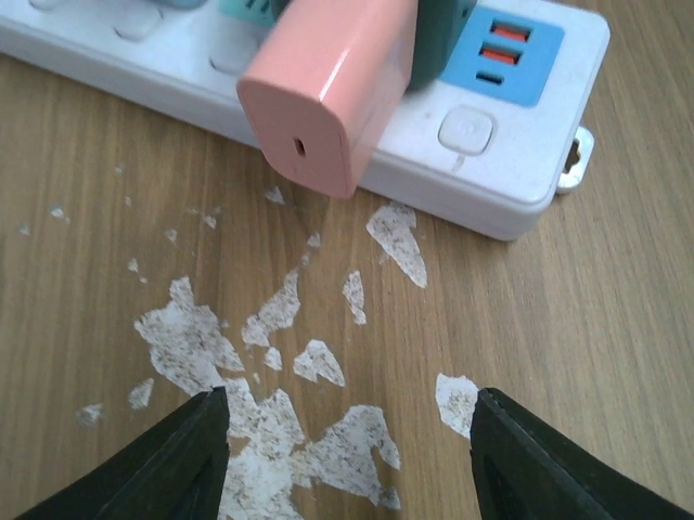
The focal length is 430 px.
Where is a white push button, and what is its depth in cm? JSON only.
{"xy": [466, 129], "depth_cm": 13.0}
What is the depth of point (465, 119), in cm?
13.1
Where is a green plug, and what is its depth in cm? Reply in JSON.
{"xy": [441, 18], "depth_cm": 11.1}
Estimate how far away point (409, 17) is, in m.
0.10
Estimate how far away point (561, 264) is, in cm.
14.6
